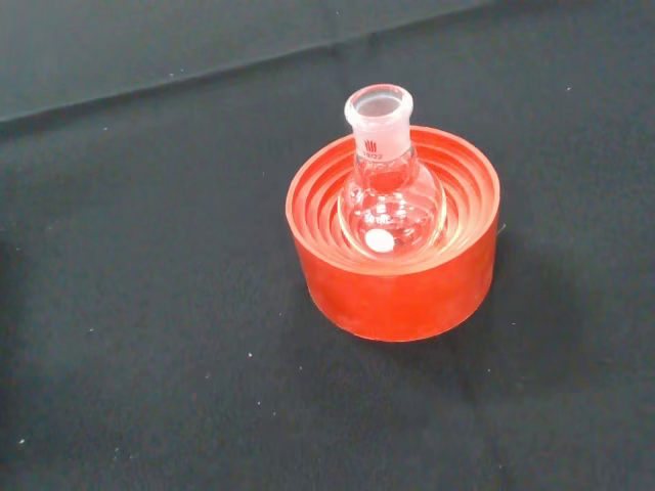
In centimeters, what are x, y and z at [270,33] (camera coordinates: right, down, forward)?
(-4.5, -16.3, 47.8)

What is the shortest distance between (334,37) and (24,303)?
0.913 ft

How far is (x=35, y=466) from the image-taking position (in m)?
0.270

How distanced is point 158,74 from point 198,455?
303 mm

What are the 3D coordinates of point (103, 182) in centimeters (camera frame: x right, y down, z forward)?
(-14.0, -4.0, 39.0)

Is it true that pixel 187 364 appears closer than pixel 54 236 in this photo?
Yes

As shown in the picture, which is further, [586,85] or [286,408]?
[586,85]

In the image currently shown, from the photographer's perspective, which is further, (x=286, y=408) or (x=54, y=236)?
(x=54, y=236)

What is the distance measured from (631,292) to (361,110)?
0.485 ft

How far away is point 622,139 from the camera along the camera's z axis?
34.7 centimetres

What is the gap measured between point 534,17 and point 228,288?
0.290 m

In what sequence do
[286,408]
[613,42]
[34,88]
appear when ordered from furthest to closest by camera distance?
[34,88]
[613,42]
[286,408]

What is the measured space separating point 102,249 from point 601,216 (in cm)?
26.5

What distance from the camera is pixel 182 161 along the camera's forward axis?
1.290 ft

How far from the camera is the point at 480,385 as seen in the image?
0.263 m

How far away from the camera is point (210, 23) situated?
19.74 inches

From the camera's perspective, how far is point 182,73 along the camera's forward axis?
46.0 centimetres

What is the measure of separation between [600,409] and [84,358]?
23.2 cm

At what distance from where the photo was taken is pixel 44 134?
43.4 cm

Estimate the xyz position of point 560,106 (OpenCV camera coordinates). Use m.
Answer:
(0.136, -0.083, 0.373)

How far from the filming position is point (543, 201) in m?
0.326

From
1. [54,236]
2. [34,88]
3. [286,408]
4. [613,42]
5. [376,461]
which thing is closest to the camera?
[376,461]

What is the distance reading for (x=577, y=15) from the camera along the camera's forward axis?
432mm
